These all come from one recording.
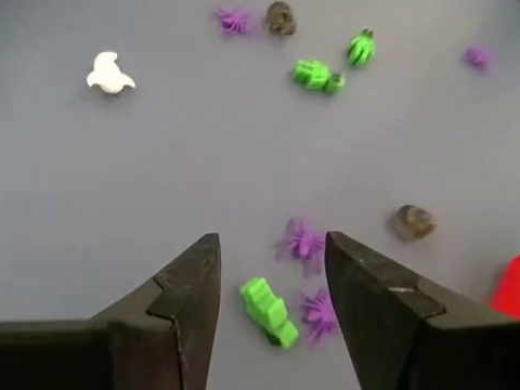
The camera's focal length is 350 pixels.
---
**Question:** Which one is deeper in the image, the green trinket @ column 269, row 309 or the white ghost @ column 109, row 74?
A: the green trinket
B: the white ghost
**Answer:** B: the white ghost

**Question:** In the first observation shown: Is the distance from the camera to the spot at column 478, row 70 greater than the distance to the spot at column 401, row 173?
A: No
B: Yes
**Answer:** B: Yes

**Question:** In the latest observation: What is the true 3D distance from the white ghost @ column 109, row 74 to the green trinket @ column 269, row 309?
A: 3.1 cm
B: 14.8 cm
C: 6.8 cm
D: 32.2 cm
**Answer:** B: 14.8 cm

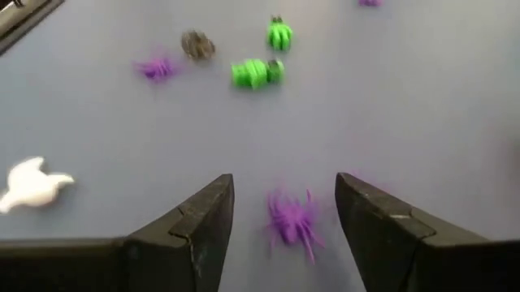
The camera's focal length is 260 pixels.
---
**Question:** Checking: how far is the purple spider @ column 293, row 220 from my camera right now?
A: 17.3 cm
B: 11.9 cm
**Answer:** B: 11.9 cm

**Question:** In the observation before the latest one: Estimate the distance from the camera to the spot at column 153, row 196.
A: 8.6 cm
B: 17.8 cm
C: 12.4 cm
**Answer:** B: 17.8 cm

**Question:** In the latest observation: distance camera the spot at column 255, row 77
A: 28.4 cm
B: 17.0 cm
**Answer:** B: 17.0 cm

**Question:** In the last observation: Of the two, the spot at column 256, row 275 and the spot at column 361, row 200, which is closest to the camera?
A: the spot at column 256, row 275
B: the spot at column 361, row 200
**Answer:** B: the spot at column 361, row 200

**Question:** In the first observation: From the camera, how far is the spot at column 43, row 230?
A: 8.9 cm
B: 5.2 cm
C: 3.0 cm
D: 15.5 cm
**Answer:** D: 15.5 cm

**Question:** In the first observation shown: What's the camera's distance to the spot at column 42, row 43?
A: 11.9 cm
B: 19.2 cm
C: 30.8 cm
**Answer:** B: 19.2 cm

